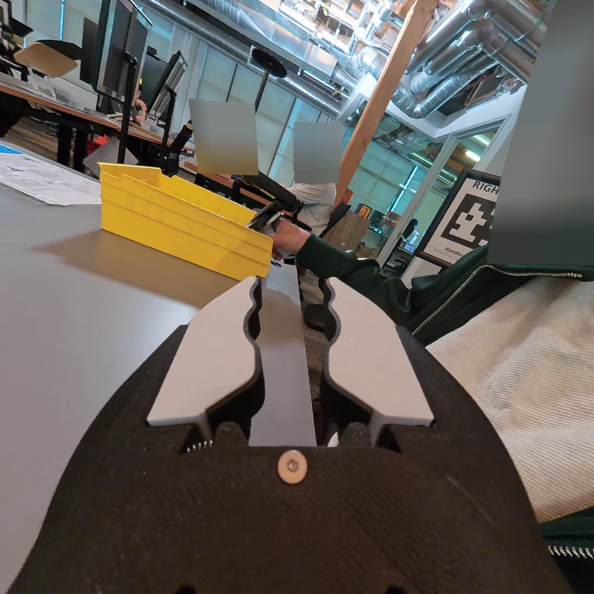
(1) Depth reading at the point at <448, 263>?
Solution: Approximately 859 mm.
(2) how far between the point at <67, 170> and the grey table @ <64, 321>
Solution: It comes to 593 mm.
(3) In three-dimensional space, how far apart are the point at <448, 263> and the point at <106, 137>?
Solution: About 4831 mm apart.
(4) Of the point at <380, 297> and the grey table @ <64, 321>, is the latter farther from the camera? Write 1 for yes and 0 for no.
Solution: 0
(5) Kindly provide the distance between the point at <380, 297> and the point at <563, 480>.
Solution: About 321 mm apart.
